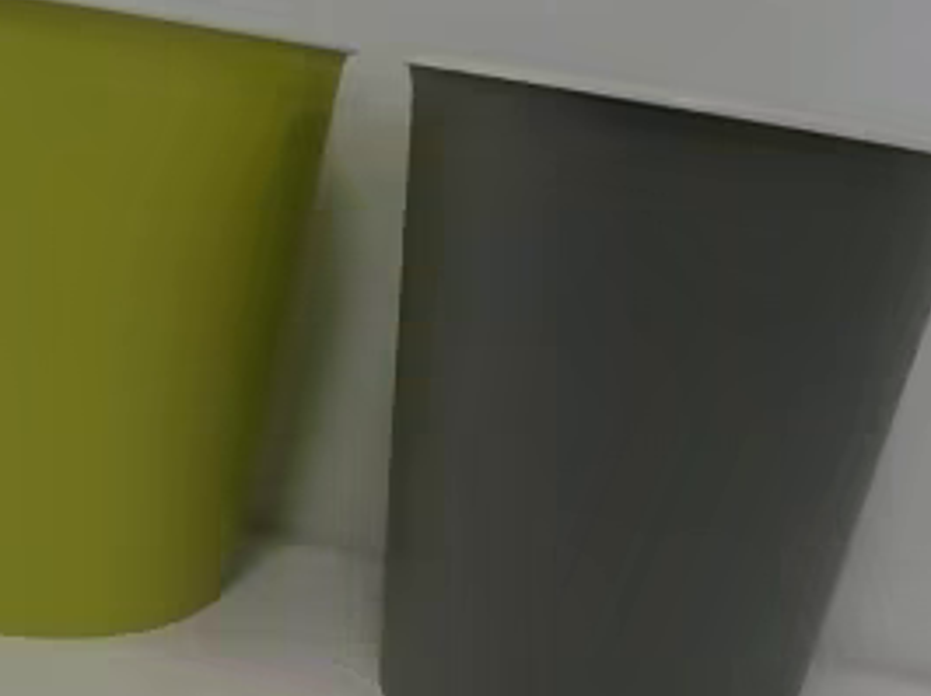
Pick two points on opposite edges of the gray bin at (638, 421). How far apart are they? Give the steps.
Actual size ≈ 16.1 cm
Edge pixels: (398, 410), (863, 491)
Size in pixels = √((863 − 398)² + (491 − 410)²) = 472 px
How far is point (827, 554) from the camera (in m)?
0.468
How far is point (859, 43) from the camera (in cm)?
56.0
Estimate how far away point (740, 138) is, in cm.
38.6
